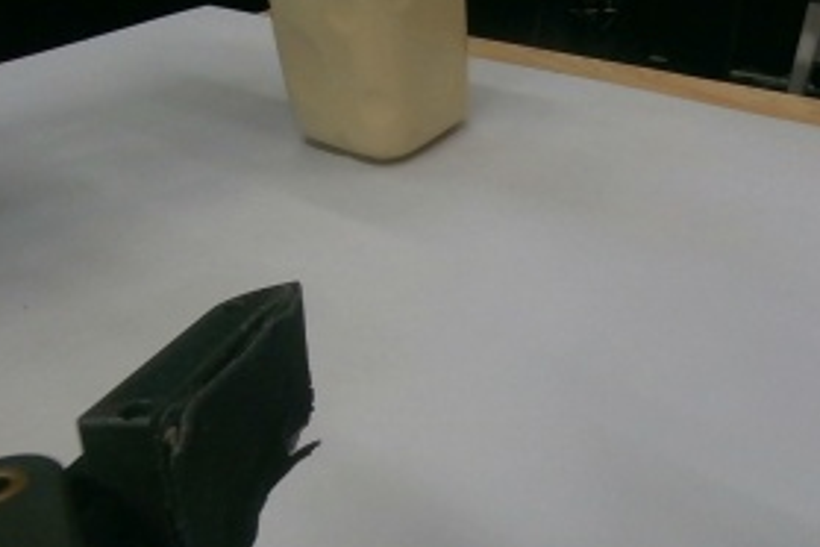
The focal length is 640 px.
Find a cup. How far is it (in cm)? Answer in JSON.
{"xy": [368, 33], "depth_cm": 30.1}
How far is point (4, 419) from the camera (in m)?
0.21
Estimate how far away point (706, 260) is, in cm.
27.2
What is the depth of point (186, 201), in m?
0.32
